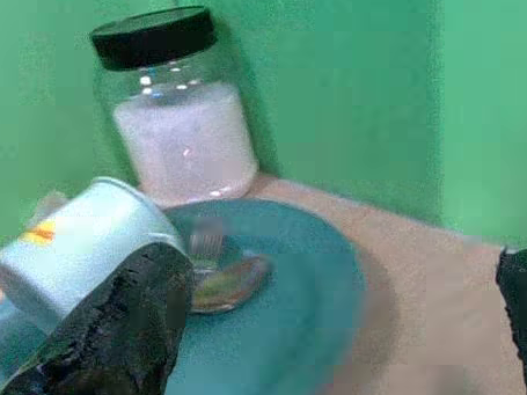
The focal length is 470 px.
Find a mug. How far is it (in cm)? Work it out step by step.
Position in the image: (45, 272)
Edge pixels: (6, 295), (156, 207)
Size in the image = sqrt((156 - 6)^2 + (295 - 207)^2) = 174 px
Real size: about 9.2 cm
Distance from the camera = focal length * real size / size in the image = 470 * 9.2 / 174 = 24.9 cm
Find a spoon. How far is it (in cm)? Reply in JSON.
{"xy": [224, 290], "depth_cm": 27.8}
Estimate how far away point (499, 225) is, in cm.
27.4
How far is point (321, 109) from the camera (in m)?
0.340
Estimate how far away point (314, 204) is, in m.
0.376
